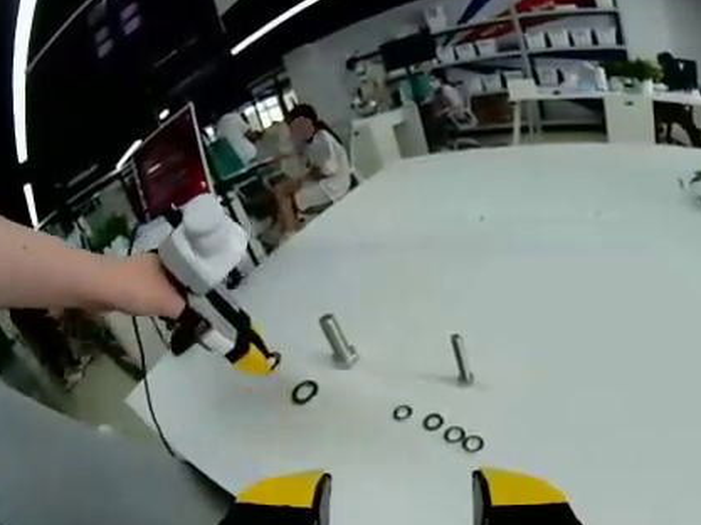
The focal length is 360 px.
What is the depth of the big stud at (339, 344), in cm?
42.8
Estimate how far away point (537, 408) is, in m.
0.294
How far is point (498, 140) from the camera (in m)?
4.024
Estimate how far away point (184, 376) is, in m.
0.514
